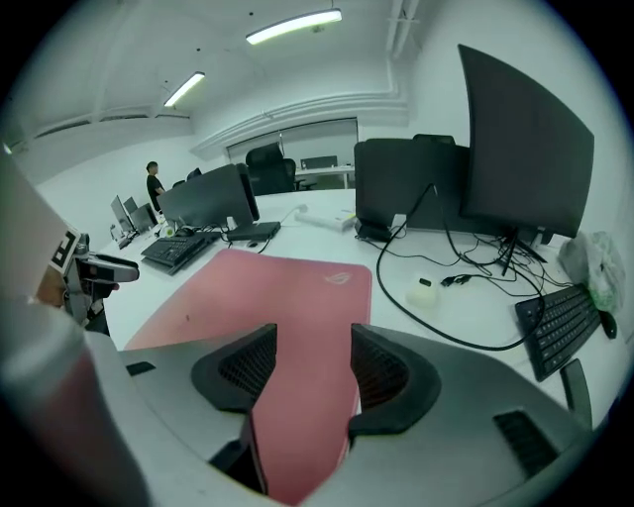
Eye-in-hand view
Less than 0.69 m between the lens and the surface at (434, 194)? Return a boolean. true
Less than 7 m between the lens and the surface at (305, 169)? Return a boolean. true
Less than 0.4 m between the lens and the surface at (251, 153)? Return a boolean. false
